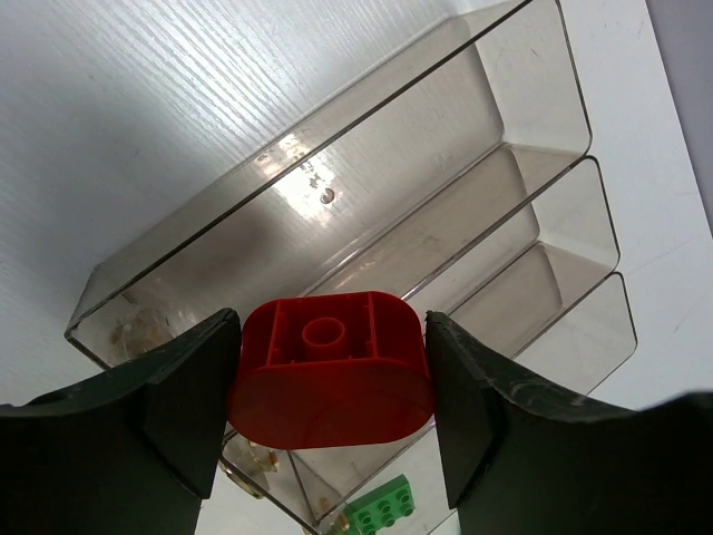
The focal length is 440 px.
Operator: gap between jaw tips and the green brick at pixel <372, 513>? A rough figure will do.
Robot: 9 in
